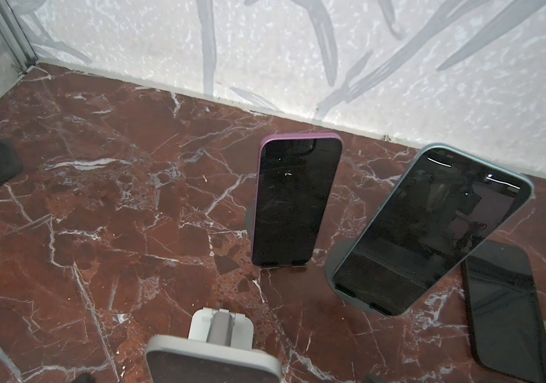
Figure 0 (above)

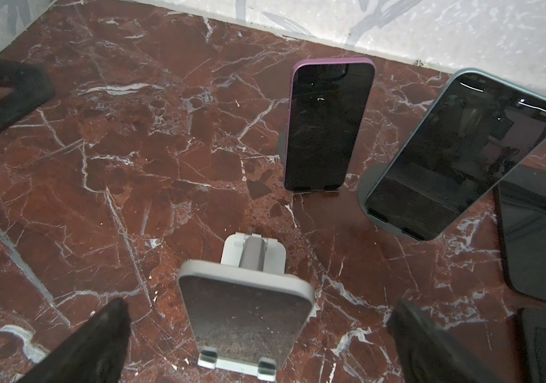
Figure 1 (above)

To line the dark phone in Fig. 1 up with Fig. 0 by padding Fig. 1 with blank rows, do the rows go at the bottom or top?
Top
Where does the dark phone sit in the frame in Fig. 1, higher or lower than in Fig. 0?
Higher
